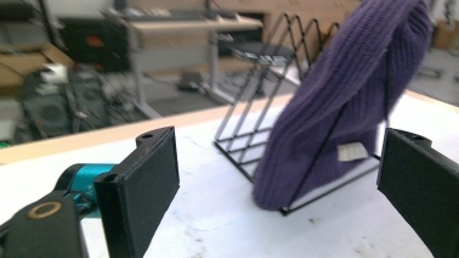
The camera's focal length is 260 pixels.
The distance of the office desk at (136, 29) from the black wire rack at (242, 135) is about 1104 mm.
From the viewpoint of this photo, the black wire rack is 411 mm away.
